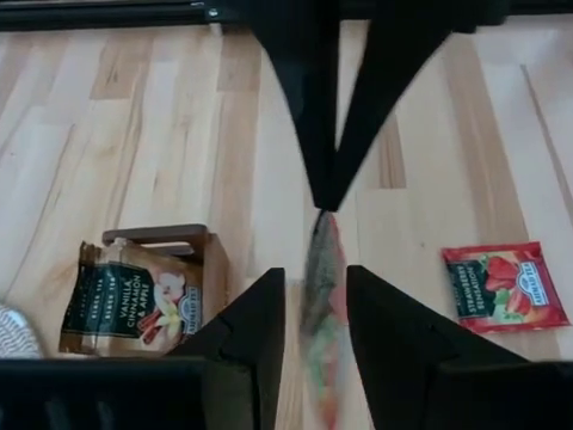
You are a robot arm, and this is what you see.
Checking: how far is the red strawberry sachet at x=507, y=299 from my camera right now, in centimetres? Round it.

The red strawberry sachet at x=507, y=299 sits about 28 centimetres away.

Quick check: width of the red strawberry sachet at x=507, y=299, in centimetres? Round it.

roughly 7 centimetres

